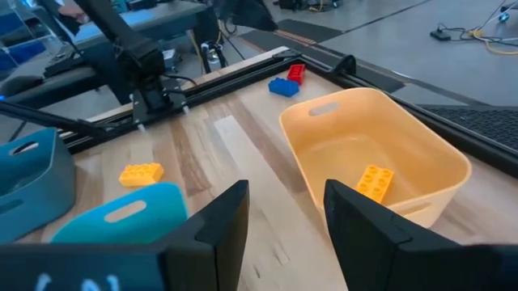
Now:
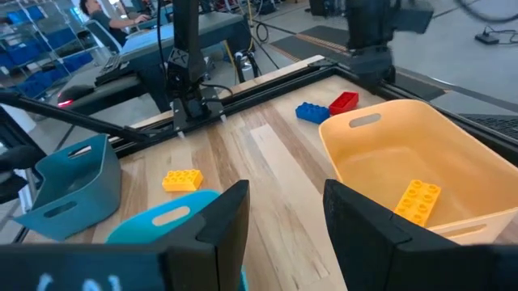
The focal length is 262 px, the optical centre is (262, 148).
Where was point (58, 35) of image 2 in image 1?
[3, 21]
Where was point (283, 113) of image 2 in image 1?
[248, 104]
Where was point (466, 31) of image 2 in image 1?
[422, 27]
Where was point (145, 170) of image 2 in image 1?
[101, 165]
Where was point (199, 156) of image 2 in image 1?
[160, 149]
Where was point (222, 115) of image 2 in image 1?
[185, 106]
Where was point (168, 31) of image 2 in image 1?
[127, 19]
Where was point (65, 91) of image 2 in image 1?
[9, 83]
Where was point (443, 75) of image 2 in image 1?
[403, 69]
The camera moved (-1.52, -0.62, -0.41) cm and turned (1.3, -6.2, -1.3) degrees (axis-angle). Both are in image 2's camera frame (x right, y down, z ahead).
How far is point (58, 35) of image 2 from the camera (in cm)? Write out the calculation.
Match in image 1: (3, 21)
Lens distortion: small
Without the rotation = (3, 21) rotated by (-1.3, 6.2, 1.3) degrees = (58, 34)
Disparity in y = 34 - 35 = -1 px, too small to triangulate
Depth ≈ 477.0 cm
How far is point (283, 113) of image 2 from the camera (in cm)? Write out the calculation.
Match in image 1: (248, 104)
Lens distortion: small
Without the rotation = (248, 104) rotated by (-1.3, 6.2, 1.3) degrees = (277, 110)
Disparity in x = 277 - 283 = -6 px, too small to triangulate
Depth ≈ 58.3 cm
